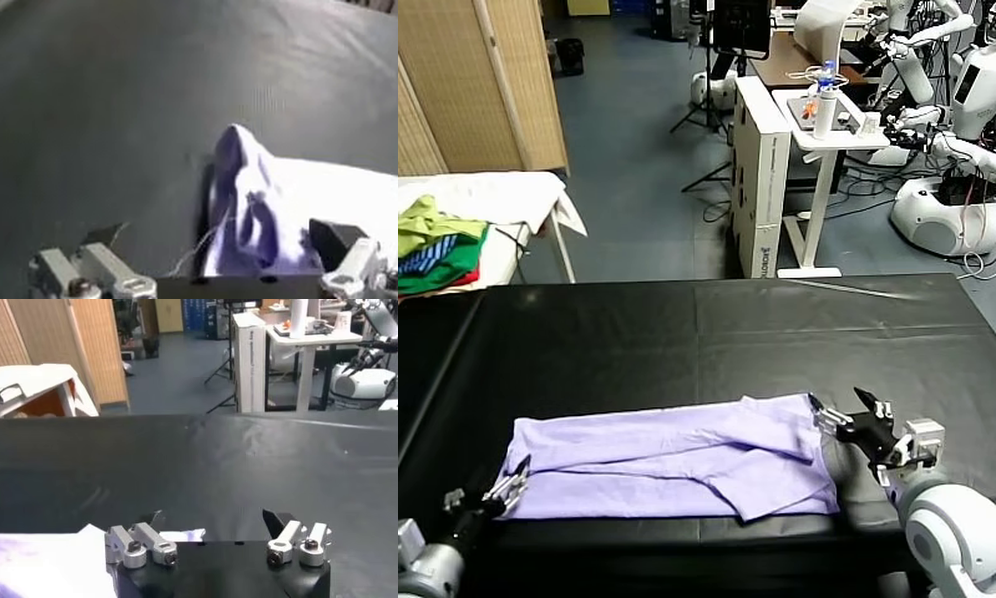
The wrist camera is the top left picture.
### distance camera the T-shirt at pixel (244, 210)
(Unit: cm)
About 24.6 centimetres.

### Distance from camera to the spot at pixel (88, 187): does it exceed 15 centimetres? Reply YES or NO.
YES.

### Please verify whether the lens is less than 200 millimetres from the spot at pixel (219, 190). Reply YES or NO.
NO.

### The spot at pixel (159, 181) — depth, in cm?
About 26.5 centimetres.

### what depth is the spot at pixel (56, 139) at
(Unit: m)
About 0.273 metres.

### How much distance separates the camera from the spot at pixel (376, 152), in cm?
About 33.8 centimetres.

